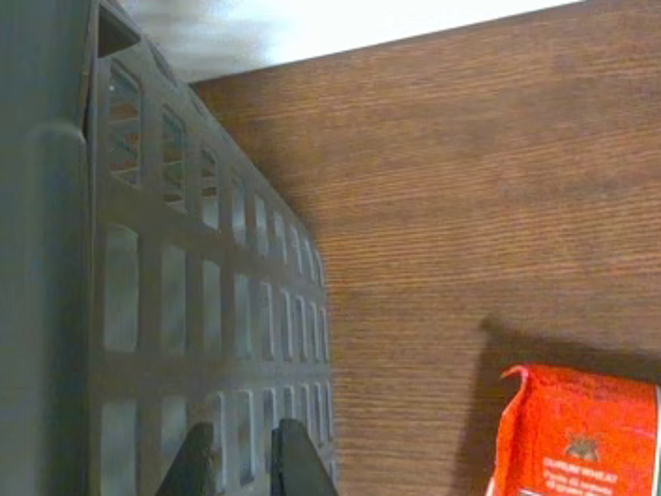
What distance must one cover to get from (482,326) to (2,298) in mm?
283

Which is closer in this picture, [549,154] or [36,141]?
[36,141]

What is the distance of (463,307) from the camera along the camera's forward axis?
13.04 inches

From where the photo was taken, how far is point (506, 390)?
318 millimetres

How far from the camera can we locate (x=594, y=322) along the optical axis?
0.312 metres

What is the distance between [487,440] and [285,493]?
0.877 feet

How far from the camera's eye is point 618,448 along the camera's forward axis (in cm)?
27.1

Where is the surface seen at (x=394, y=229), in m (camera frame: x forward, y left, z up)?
(0.349, -0.034, 0.011)

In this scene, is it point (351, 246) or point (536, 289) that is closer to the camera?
point (536, 289)

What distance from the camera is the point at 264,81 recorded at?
15.40 inches

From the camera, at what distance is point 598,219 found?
0.320m

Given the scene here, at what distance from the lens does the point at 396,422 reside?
0.331m

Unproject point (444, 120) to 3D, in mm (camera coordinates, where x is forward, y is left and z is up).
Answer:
(352, -63, 72)

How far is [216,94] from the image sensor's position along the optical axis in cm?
40.0

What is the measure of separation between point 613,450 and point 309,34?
0.261 meters

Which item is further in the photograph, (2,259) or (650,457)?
(650,457)

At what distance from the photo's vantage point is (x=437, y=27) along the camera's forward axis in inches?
14.09

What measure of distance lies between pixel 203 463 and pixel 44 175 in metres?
0.043

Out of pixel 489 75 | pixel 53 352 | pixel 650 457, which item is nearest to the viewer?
pixel 53 352

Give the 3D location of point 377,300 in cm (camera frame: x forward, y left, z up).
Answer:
(34.5, -2.5, -2.9)

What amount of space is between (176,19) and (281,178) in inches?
4.39

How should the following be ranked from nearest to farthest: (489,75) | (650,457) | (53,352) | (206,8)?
(53,352)
(650,457)
(206,8)
(489,75)

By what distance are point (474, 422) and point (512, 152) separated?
0.142m
